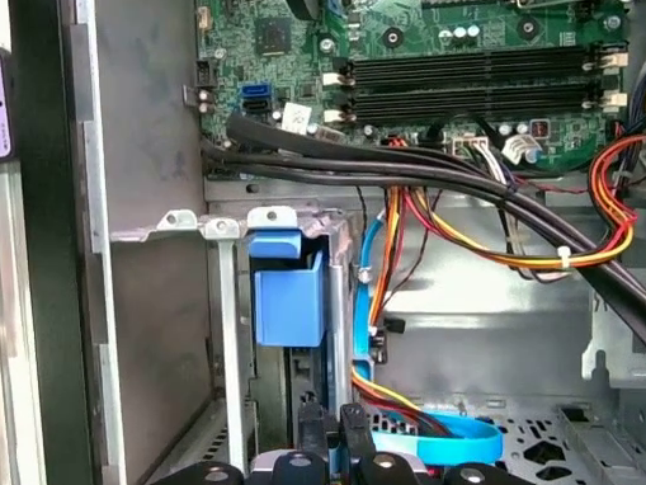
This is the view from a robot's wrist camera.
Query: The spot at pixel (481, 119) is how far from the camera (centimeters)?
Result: 26.9 centimeters
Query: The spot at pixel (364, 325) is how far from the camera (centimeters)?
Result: 25.2 centimeters
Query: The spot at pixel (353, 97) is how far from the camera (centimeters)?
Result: 29.1 centimeters
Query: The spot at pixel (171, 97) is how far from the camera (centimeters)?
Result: 27.6 centimeters
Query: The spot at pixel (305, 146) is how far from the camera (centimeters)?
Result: 23.4 centimeters
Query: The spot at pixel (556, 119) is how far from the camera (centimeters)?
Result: 28.4 centimeters
